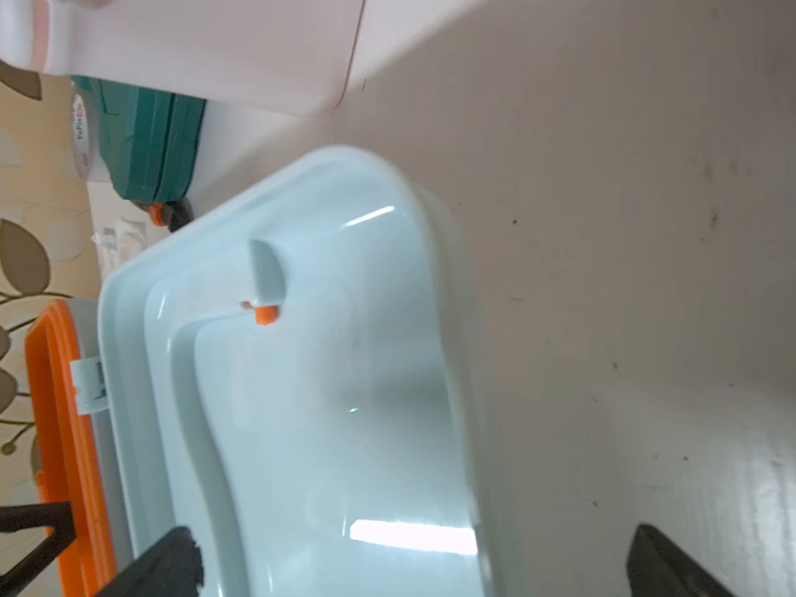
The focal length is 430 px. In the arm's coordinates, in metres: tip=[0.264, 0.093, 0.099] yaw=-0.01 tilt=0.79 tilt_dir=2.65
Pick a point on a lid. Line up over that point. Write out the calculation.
Lid: at (308, 434)
Where the gripper would land: (572, 427)
Error right in the image ~ -0.065 m
Error up in the image ~ 0.001 m
Image right, in the arm's axes = (cos(yaw), sin(yaw)) = (cos(-0.01), sin(-0.01)) = (1.000, -0.010)
Image up, in the arm's axes = (-sin(yaw), cos(yaw)) = (0.010, 1.000)
Move = error right * image right + error up * image up = -0.065 * (1.000, -0.010) + 0.001 * (0.010, 1.000) = (-0.065, 0.002) m
Target = tip + move = (0.264, 0.093) + (-0.065, 0.002) = (0.199, 0.095) m
Distance to move = sqrt((-0.065)**2 + 0.002**2) = 0.065 m
Already lined up (within 0.02 m)? 0.065 >= 0.02, so no
